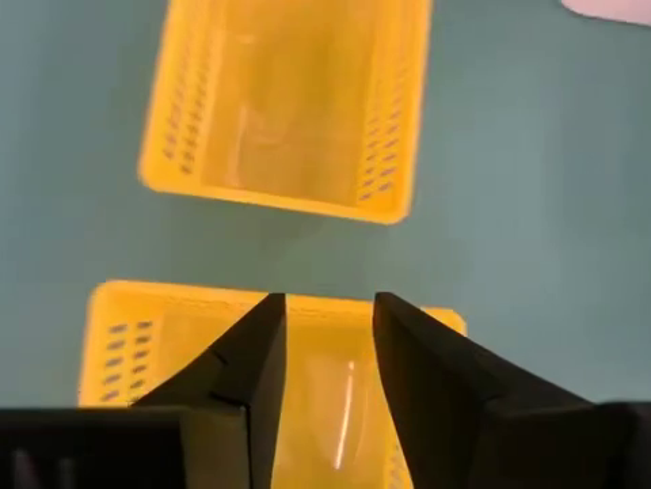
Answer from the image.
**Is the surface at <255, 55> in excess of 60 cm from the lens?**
no

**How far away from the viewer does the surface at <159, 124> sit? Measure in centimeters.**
17.9 cm

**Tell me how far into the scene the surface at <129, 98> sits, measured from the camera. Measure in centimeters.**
23.2 cm

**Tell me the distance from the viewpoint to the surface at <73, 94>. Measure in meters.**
0.228 m

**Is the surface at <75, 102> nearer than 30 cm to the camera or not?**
yes

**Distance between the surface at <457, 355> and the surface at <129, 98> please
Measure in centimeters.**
22.4 cm

